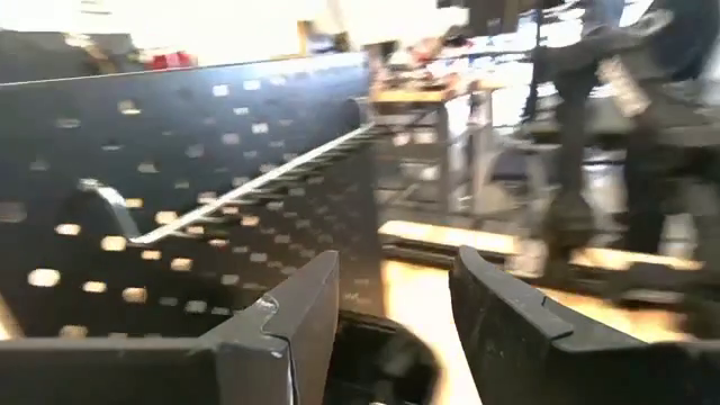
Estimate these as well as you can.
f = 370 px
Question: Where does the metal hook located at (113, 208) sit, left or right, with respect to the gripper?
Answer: Left

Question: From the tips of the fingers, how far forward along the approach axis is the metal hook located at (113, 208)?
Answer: 0.03 meters

